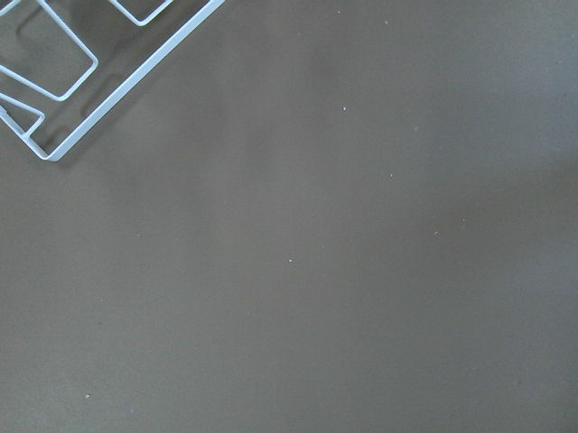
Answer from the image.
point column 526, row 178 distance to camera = 34.6 cm.
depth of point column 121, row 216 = 34.1 cm.
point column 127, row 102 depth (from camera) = 33.8 cm.
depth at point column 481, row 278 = 34.8 cm.
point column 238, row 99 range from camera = 33.9 cm.
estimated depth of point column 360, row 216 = 34.5 cm.
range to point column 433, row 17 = 33.9 cm.
